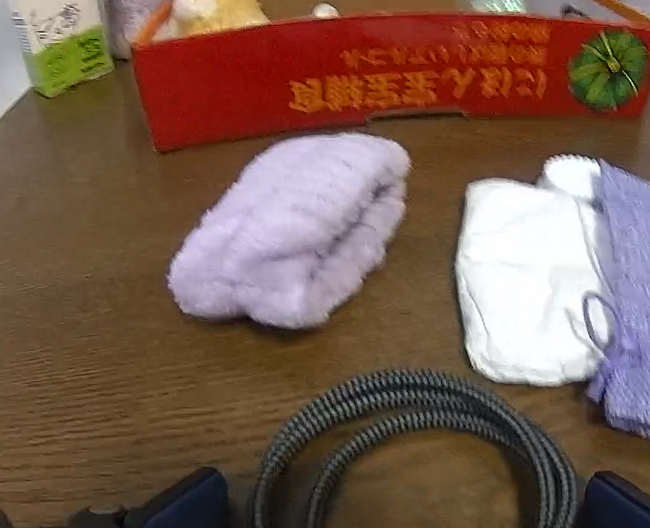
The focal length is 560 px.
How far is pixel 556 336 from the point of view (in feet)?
0.571

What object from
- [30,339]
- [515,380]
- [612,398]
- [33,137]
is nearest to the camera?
[612,398]

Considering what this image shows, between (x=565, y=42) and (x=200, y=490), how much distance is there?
0.311 meters

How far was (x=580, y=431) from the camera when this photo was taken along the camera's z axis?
0.155 meters

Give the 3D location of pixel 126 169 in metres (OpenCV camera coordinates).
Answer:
(-0.122, -0.060, 0.324)

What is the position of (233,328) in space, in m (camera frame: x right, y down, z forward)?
(-0.035, 0.024, 0.207)

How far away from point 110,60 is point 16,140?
0.469 ft

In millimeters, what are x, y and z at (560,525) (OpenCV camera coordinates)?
(57, 63, 117)

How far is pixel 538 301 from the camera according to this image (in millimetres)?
186

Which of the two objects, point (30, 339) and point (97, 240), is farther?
point (97, 240)

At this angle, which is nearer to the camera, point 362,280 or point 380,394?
point 380,394

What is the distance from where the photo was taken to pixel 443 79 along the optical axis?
1.031ft

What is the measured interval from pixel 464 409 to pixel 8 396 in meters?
0.173

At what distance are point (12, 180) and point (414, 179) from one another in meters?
0.274

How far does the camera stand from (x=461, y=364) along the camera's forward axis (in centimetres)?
18.3

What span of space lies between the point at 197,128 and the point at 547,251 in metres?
0.215

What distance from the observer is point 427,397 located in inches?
6.31

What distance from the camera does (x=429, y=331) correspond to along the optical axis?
0.644 feet

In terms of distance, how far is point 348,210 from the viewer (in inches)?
7.51

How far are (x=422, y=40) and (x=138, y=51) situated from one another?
159mm

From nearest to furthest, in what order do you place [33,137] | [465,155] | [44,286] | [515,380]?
[515,380]
[44,286]
[465,155]
[33,137]

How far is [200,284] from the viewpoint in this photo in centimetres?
18.5

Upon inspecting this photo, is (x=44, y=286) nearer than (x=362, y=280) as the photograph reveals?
No
